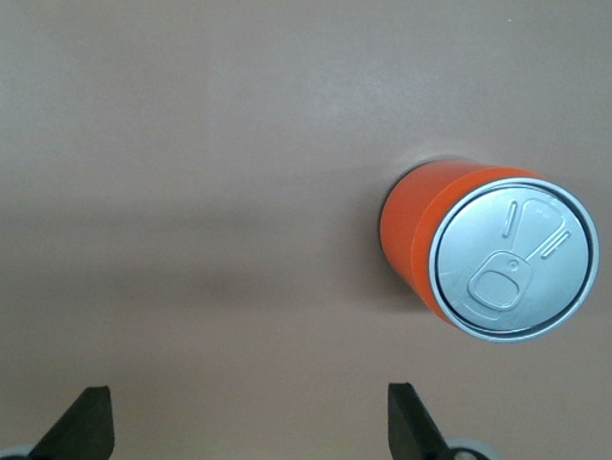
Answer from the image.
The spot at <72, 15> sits 59 centimeters from the camera.
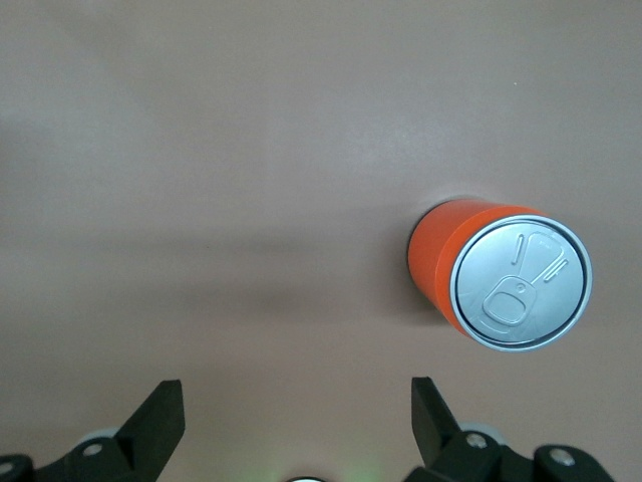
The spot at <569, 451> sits 10 centimeters from the camera.
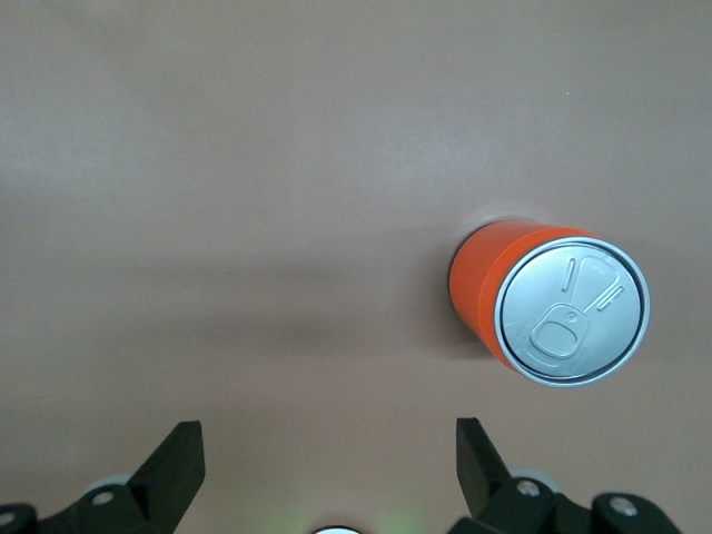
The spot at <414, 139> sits 62 centimeters from the camera.
